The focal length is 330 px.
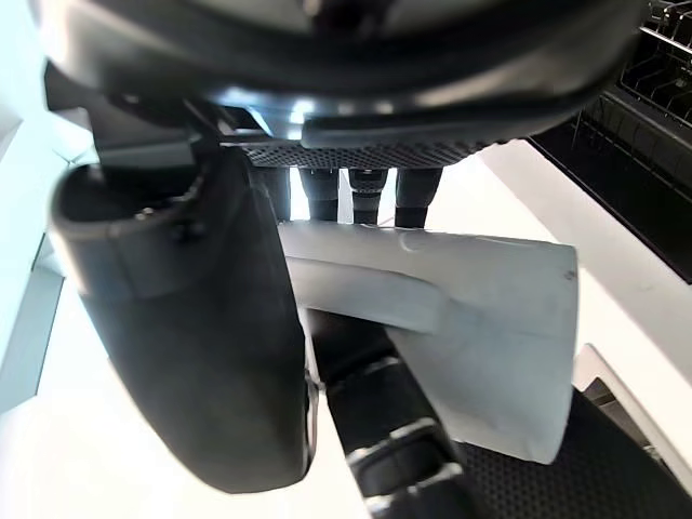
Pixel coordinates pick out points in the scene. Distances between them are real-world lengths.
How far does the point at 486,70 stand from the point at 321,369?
0.070 meters

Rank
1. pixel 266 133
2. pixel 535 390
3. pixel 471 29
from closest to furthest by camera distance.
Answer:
pixel 471 29
pixel 266 133
pixel 535 390

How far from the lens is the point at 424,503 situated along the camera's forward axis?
62 millimetres

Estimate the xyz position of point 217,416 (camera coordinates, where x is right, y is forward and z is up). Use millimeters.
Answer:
(-25, 62, -29)

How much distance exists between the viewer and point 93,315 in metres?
0.048

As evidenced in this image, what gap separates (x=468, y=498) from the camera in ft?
0.212

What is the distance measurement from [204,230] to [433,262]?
67 mm

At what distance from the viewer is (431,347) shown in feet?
0.292

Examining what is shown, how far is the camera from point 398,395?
0.073 meters

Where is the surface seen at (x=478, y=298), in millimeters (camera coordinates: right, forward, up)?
(36, 91, -10)

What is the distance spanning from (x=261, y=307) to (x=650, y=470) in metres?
0.107

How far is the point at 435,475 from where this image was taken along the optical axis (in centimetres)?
6.5

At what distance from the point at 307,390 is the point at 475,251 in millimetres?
61

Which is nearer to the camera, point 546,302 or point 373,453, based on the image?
point 373,453

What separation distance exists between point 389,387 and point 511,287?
4.6cm

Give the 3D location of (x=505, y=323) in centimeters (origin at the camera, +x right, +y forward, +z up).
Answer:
(4.2, 8.8, -1.6)

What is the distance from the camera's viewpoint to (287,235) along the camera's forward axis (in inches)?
4.17

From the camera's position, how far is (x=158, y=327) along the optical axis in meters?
0.050

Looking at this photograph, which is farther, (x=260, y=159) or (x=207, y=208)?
(x=260, y=159)

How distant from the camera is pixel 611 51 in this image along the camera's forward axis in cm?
4.8

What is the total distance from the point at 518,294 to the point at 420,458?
51 mm

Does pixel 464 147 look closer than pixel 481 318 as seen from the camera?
Yes

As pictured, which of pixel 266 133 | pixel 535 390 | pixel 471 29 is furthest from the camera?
pixel 535 390
